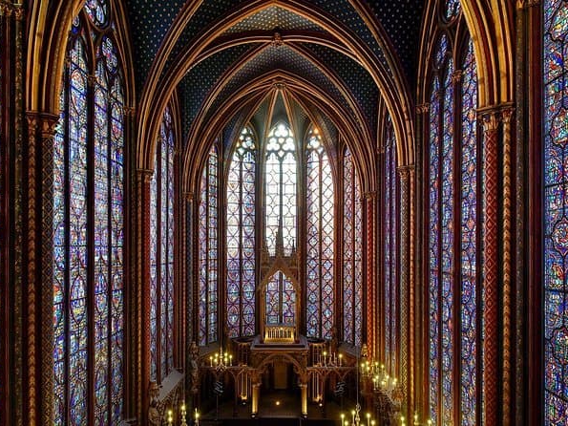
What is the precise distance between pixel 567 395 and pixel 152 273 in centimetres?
1328

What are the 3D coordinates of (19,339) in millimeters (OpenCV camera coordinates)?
(-4530, 2167, 8262)

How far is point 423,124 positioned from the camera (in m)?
14.2

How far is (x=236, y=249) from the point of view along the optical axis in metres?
25.4

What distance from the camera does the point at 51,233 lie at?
9022 mm

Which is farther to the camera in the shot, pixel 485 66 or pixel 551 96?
pixel 485 66

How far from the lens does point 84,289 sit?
11.6 meters

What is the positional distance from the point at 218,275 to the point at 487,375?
17256 millimetres

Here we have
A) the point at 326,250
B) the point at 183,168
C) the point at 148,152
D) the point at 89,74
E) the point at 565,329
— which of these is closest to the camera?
the point at 565,329

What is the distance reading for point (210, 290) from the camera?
79.3 ft

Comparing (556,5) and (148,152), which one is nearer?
(556,5)

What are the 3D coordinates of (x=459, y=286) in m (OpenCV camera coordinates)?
(3.95, 1.64, 11.00)

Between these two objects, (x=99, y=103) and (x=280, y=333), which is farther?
(x=280, y=333)

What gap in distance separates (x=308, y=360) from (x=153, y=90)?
48.6 feet

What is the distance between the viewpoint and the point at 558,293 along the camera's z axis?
7.17m

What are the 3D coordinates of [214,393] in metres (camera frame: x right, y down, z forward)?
(-3.32, 8.56, 23.08)

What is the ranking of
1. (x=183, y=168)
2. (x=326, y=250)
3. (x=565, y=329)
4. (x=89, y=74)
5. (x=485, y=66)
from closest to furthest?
(x=565, y=329), (x=485, y=66), (x=89, y=74), (x=183, y=168), (x=326, y=250)

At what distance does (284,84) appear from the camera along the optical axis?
73.3 feet

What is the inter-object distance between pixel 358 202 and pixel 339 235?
2079 millimetres

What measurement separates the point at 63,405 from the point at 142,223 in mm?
5843

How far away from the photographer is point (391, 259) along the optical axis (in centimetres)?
1800

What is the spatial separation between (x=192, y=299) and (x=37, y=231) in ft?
45.7

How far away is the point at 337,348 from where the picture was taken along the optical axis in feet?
77.7
